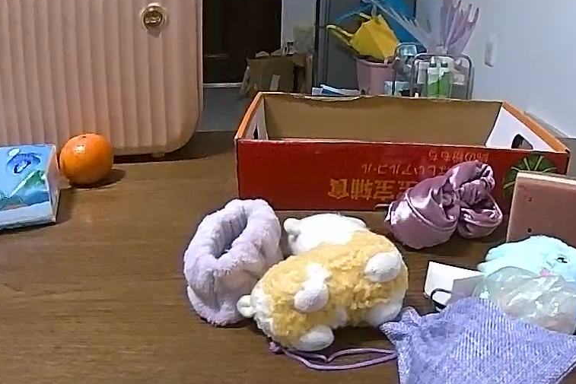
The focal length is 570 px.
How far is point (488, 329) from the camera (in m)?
0.298
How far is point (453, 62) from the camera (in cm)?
219.5
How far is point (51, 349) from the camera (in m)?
0.333
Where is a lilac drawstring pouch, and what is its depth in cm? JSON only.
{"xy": [483, 374], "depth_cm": 27.5}
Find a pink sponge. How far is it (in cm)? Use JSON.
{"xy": [571, 218], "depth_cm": 46.5}
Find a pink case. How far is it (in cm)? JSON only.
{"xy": [84, 51], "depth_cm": 58.1}
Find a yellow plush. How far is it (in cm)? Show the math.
Pixel: (331, 287)
Endpoints: (281, 261), (385, 323)
Size in pixels = √((385 - 281)² + (323 - 261)²) = 121 px
True size ≈ 7.8 cm
Depth = focal length · true size / size in pixels = 570 · 7.8 / 121 = 36.7 cm
